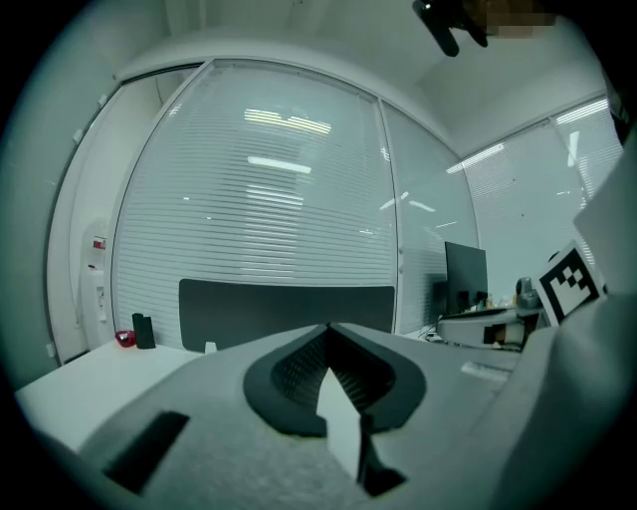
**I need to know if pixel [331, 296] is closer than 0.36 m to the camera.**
no

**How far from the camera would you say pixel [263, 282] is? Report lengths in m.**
approx. 0.467 m

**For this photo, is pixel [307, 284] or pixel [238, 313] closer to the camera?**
pixel [238, 313]

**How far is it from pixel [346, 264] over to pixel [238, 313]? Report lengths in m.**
approx. 0.413 m

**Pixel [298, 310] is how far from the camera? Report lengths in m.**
approx. 0.463 m

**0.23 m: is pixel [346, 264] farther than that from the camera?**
yes

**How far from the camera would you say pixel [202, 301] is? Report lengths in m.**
approx. 0.372 m

